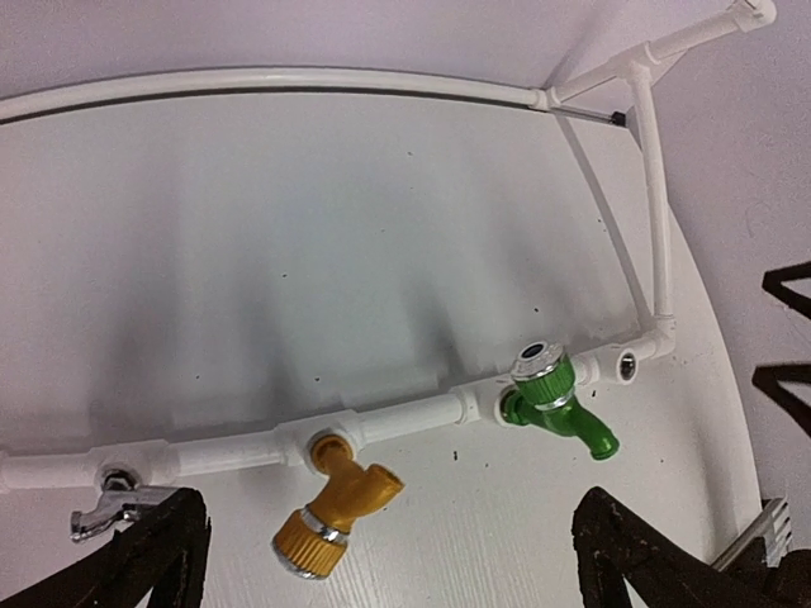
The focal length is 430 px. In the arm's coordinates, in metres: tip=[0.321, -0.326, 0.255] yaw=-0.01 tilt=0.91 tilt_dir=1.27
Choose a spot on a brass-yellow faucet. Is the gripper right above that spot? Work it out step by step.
Brass-yellow faucet: pixel (311, 541)
Spot straight below the gripper: (283, 483)
Error right in the picture ≈ 0.003 m
Error up in the picture ≈ -0.028 m
Picture right, in the arm's axes = (cos(yaw), sin(yaw)) = (cos(-0.01), sin(-0.01)) = (1.000, -0.010)
Picture up, in the arm's axes = (-sin(yaw), cos(yaw)) = (0.010, 1.000)
Move = error right * picture right + error up * picture up = 0.003 * (1.000, -0.010) + (-0.028) * (0.010, 1.000) = (0.003, -0.028) m
Goal = tip + move = (0.321, -0.326) + (0.003, -0.028) = (0.324, -0.354) m
Length of the move = sqrt(0.003^2 + (-0.028)^2) = 0.028 m
Lined up (within 0.02 m)? 0.028 >= 0.02, so no
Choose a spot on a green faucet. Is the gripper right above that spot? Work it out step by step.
Green faucet: pixel (541, 402)
Spot straight below the gripper: (283, 483)
Error right in the picture ≈ 0.141 m
Error up in the picture ≈ 0.052 m
Picture right, in the arm's axes = (cos(yaw), sin(yaw)) = (cos(-0.01), sin(-0.01)) = (1.000, -0.010)
Picture up, in the arm's axes = (-sin(yaw), cos(yaw)) = (0.010, 1.000)
Move = error right * picture right + error up * picture up = 0.141 * (1.000, -0.010) + 0.052 * (0.010, 1.000) = (0.142, 0.051) m
Goal = tip + move = (0.321, -0.326) + (0.142, 0.051) = (0.463, -0.275) m
Length of the move = sqrt(0.142^2 + 0.051^2) = 0.151 m
Lined up (within 0.02 m)? 0.151 >= 0.02, so no
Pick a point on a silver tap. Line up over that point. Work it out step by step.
Silver tap: pixel (124, 500)
Spot straight below the gripper: (283, 483)
Error right in the picture ≈ -0.108 m
Error up in the picture ≈ -0.020 m
Picture right, in the arm's axes = (cos(yaw), sin(yaw)) = (cos(-0.01), sin(-0.01)) = (1.000, -0.010)
Picture up, in the arm's axes = (-sin(yaw), cos(yaw)) = (0.010, 1.000)
Move = error right * picture right + error up * picture up = -0.108 * (1.000, -0.010) + (-0.020) * (0.010, 1.000) = (-0.108, -0.019) m
Goal = tip + move = (0.321, -0.326) + (-0.108, -0.019) = (0.213, -0.345) m
Length of the move = sqrt((-0.108)^2 + (-0.019)^2) = 0.110 m
Lined up already (within 0.02 m)? 0.110 >= 0.02, so no
